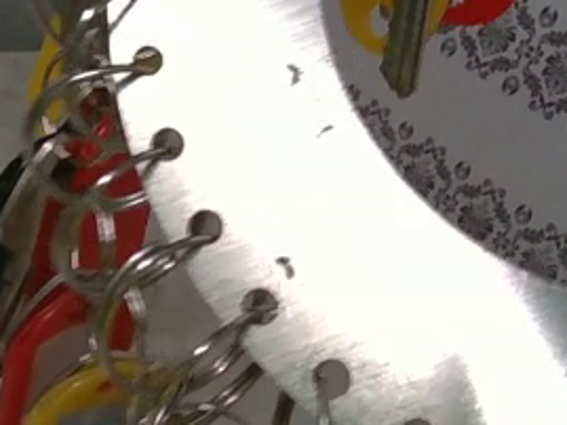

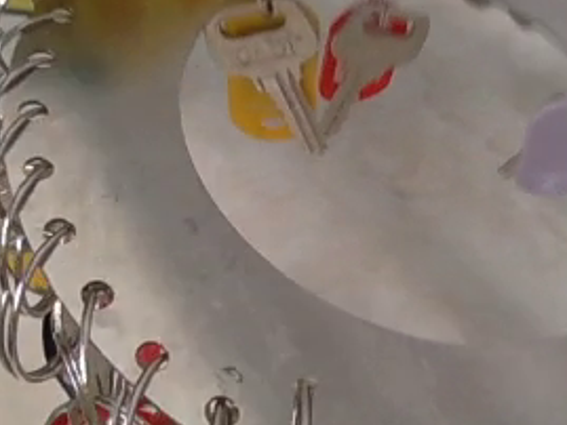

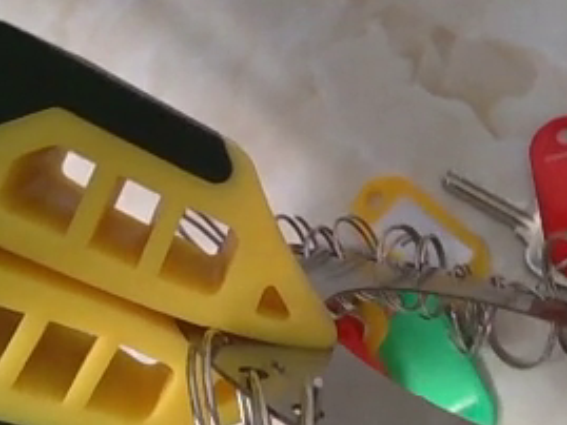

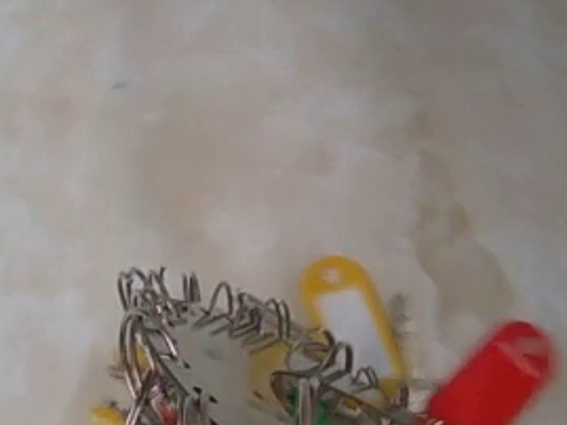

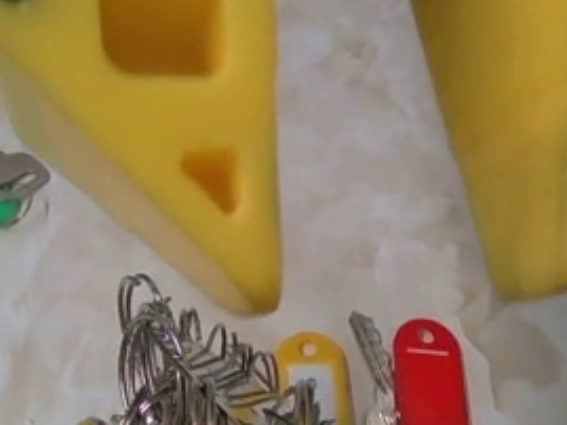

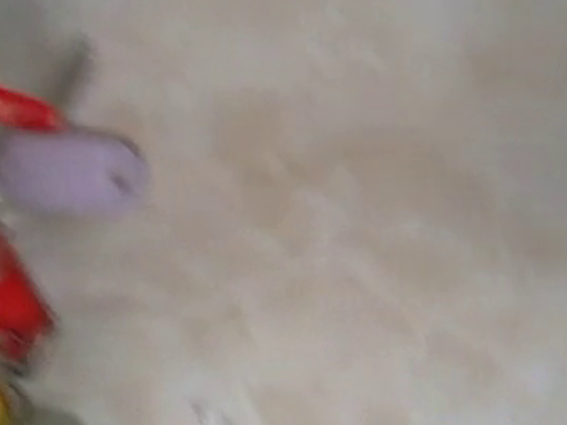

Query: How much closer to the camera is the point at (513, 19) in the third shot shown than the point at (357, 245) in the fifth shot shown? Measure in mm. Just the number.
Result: 41
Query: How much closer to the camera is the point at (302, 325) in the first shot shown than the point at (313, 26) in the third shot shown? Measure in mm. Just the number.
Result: 186
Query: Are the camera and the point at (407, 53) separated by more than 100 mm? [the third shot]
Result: Yes.
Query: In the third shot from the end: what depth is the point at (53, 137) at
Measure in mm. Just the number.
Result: 267
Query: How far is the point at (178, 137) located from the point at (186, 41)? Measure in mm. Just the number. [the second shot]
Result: 22
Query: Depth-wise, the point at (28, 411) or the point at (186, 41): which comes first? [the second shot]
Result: point at (186, 41)
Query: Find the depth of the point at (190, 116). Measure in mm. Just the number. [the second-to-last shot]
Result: 72
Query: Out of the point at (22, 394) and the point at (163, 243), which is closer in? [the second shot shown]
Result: point at (163, 243)
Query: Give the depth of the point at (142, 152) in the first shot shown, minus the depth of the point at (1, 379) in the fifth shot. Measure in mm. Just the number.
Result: -162
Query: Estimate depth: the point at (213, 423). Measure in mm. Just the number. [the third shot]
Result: 117
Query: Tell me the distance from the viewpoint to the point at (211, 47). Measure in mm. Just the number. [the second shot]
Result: 156
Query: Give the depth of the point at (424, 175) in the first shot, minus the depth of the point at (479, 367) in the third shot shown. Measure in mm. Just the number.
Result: 443
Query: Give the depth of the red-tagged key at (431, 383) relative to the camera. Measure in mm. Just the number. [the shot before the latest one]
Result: 252
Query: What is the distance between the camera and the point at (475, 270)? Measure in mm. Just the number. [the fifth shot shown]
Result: 290
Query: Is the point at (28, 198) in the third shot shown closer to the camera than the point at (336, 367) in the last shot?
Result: Yes.
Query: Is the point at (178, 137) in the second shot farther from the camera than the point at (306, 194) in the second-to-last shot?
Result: No.
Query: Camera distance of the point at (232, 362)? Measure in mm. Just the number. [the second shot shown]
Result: 113
